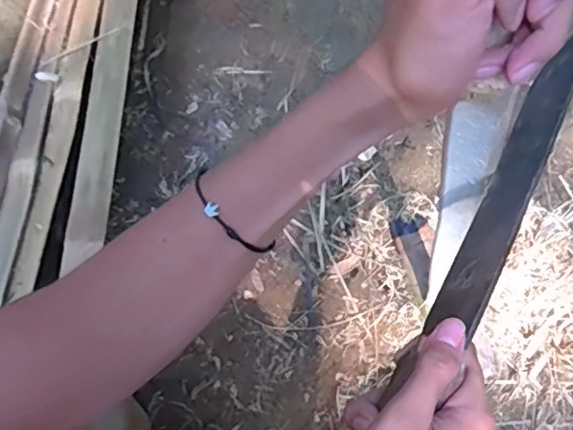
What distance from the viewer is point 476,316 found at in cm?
28.8

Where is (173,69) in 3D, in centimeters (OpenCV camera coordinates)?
(-17.3, -23.0, 95.8)

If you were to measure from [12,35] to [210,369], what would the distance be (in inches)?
18.32

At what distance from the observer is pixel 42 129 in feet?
2.341

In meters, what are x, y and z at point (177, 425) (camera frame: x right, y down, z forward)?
(-0.133, 0.265, 0.715)

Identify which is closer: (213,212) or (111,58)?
(213,212)

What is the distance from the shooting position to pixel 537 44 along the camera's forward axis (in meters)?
0.210

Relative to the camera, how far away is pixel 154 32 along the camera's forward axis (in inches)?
40.44

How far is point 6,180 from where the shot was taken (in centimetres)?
68.4

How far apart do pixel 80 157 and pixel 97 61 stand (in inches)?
5.21

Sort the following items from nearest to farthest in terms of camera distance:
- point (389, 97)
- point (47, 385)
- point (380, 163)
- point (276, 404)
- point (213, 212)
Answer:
point (389, 97), point (213, 212), point (47, 385), point (276, 404), point (380, 163)

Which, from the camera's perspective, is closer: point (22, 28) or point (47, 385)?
point (47, 385)

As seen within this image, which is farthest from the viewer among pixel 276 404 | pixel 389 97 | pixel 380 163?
pixel 380 163

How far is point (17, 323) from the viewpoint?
0.935ft

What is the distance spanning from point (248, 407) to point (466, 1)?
24.72 inches

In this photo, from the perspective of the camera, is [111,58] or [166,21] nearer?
[111,58]

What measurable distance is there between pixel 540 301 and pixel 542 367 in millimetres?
91

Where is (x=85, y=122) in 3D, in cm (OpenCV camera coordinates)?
(-22.8, -10.5, 71.4)

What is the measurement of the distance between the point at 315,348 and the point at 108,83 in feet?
1.360

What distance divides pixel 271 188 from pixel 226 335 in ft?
1.791

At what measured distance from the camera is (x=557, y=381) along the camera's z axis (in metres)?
0.669

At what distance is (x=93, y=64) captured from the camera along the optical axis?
74.8 cm

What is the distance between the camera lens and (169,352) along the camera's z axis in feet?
0.964
